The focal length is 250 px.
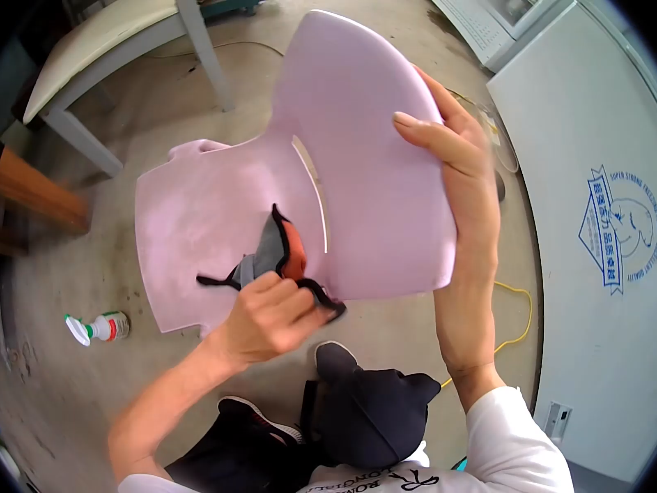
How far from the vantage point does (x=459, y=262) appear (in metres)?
0.159

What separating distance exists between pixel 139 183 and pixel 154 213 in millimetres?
69

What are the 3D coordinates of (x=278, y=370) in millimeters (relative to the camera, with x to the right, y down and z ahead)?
(-123, 304, 558)

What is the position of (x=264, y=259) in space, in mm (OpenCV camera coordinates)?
(-82, 16, 317)

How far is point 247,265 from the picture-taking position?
1.027 ft

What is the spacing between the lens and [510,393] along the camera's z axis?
0.611ft

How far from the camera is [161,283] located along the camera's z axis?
0.303m

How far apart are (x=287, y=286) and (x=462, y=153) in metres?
0.190

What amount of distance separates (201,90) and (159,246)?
0.606 m

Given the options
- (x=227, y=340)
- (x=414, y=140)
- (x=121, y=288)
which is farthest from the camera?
(x=121, y=288)

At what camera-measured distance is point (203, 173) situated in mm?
347

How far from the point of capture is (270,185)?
37.3 cm

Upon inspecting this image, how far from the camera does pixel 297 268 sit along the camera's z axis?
0.322 m

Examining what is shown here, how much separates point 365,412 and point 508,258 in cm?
88.1

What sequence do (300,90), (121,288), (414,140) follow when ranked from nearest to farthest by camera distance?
(414,140) < (300,90) < (121,288)

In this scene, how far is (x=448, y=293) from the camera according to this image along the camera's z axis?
18.9 centimetres

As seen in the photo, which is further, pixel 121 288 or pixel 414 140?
pixel 121 288

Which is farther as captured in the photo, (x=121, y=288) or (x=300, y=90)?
(x=121, y=288)

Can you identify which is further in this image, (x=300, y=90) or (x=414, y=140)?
(x=300, y=90)

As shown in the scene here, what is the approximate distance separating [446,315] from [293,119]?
1.026 ft

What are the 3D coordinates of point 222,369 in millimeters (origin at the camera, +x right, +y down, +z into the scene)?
(-115, 132, 233)

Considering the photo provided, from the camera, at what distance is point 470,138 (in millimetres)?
135

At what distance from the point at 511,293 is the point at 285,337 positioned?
2.921 feet
